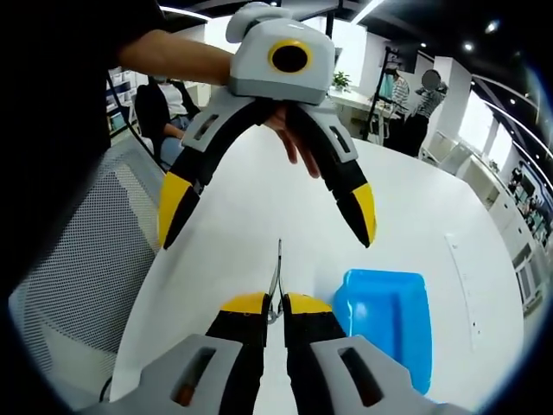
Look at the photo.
pixel (140, 165) camera distance (cm): 22
pixel (199, 323) camera distance (cm): 17
pixel (207, 120) camera distance (cm): 12
pixel (277, 245) camera distance (cm): 26
